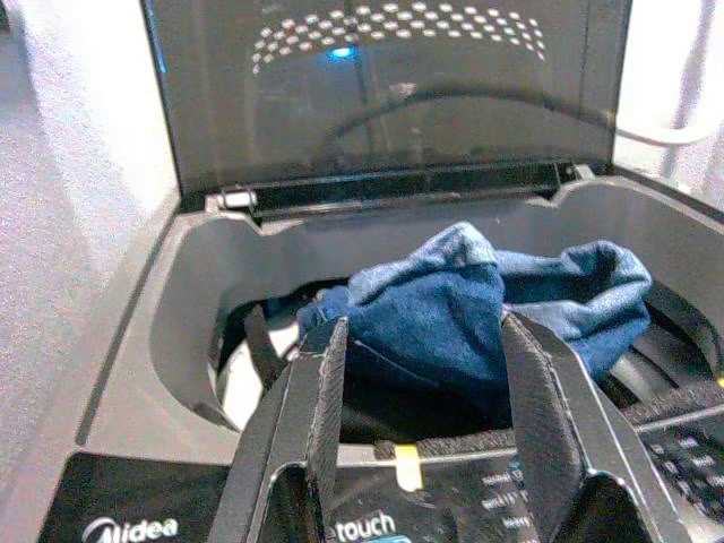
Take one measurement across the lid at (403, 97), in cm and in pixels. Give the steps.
Real size ≈ 42.1 cm
Edge pixels: (163, 97), (617, 97)
Size in the image = 617 - 163 = 454 px
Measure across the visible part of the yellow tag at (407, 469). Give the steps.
Real size ≈ 1.8 cm
Edge pixels: (405, 445), (410, 491)
Size in the image = sqrt((410 - 405)^2 + (491 - 445)^2) = 46 px
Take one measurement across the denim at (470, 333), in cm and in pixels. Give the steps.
Real size ≈ 9.4 cm
Edge pixels: (463, 397), (483, 236)
Size in the image = sqrt((483 - 463)^2 + (397 - 236)^2) = 162 px
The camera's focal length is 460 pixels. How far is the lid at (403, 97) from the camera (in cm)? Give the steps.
Depth = focal length * real size / size in the image = 460 * 42.1 / 454 = 42.7 cm
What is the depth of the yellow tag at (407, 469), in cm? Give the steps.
Depth = focal length * real size / size in the image = 460 * 1.8 / 46 = 18.0 cm
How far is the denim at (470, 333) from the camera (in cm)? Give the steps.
Depth = focal length * real size / size in the image = 460 * 9.4 / 162 = 26.7 cm
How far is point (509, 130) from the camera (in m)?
0.452
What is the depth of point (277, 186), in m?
0.420
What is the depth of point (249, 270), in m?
0.413
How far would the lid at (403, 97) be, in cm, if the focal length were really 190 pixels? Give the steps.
Depth = focal length * real size / size in the image = 190 * 42.1 / 454 = 17.6 cm
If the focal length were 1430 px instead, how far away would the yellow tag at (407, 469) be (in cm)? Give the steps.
Depth = focal length * real size / size in the image = 1430 * 1.8 / 46 = 56.0 cm
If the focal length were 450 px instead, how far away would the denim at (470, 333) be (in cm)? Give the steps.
Depth = focal length * real size / size in the image = 450 * 9.4 / 162 = 26.1 cm
